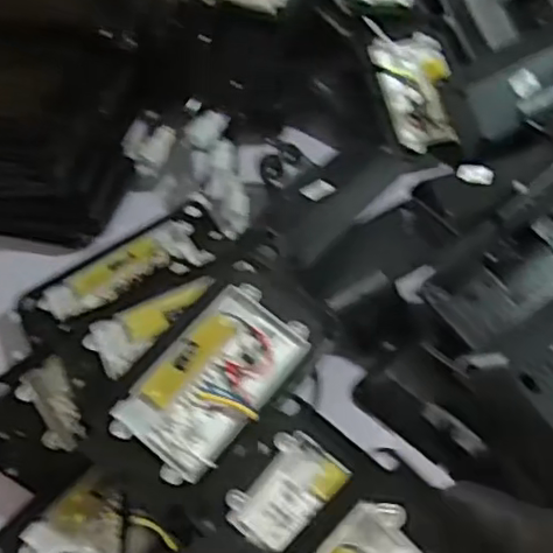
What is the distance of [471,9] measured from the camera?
2.272ft

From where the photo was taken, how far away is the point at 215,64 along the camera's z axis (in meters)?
0.68

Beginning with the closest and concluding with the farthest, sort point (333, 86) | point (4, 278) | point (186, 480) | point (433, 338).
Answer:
point (186, 480) < point (433, 338) < point (4, 278) < point (333, 86)

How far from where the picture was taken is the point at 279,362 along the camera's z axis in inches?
17.31

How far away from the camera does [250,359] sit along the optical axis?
44.0 centimetres

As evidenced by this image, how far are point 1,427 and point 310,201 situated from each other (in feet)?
0.91

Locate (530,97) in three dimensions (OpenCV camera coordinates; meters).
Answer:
(0.218, -0.154, 0.606)

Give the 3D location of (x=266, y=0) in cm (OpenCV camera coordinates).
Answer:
(-0.9, -26.6, 68.7)

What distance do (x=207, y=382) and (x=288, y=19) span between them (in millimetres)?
403

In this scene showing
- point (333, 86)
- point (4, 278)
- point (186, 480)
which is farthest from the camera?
point (333, 86)

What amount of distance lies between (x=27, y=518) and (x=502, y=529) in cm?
28.0

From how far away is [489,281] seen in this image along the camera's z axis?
1.611ft

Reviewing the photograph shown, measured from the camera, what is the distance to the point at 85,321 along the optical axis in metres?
0.47

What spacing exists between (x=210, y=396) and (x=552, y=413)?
0.20m

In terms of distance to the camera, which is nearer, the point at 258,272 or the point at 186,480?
the point at 186,480

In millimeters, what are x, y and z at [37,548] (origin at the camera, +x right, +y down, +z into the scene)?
(-136, 155, 421)

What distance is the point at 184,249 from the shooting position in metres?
0.53

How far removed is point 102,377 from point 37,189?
24.9 cm

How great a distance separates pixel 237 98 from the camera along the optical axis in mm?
657

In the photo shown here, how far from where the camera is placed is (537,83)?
0.61 m

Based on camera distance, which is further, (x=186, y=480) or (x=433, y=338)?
(x=433, y=338)

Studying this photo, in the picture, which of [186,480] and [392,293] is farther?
[392,293]

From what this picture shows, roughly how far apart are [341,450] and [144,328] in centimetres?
15.1
